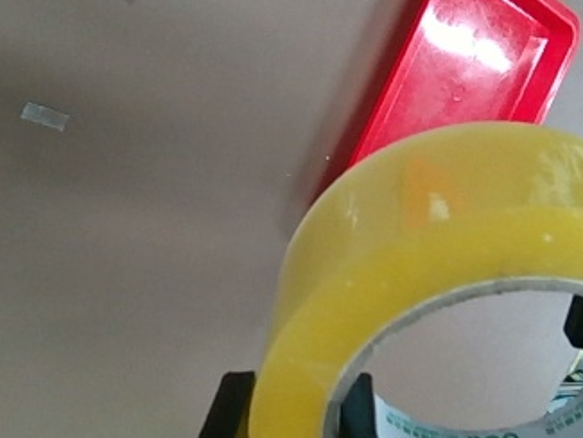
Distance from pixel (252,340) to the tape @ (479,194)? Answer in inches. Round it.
about 25 inches
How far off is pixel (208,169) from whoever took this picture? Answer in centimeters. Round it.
about 61 centimeters
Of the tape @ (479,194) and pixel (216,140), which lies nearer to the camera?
the tape @ (479,194)
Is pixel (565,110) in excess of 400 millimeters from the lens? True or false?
true
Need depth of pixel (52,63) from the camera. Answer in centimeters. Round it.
about 49 centimeters
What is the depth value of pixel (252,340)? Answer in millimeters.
about 747 millimeters
